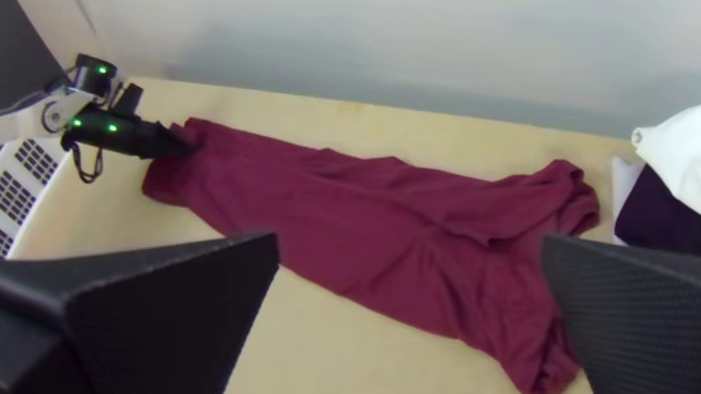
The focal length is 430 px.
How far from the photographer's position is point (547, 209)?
441mm

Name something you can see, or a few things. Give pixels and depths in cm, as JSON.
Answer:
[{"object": "dark cloth", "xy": [663, 219], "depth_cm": 33.5}]

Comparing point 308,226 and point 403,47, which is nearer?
point 308,226

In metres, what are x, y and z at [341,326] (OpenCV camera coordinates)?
(-0.013, 0.145, 0.461)

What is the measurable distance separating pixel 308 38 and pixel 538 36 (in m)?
0.412

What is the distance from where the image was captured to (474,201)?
18.61 inches

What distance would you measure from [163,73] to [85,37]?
398mm

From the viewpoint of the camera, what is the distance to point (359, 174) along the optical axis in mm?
549

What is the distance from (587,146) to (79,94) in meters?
0.699

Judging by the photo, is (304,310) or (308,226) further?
(308,226)

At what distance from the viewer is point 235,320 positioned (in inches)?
3.49

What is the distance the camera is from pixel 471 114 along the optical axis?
0.738 metres

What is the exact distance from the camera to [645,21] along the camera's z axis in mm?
436

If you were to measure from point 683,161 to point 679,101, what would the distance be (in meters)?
0.296

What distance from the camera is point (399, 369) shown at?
0.419m

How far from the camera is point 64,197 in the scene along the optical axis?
2.344 ft

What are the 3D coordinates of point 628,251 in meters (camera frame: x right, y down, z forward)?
(0.053, 0.013, 0.070)
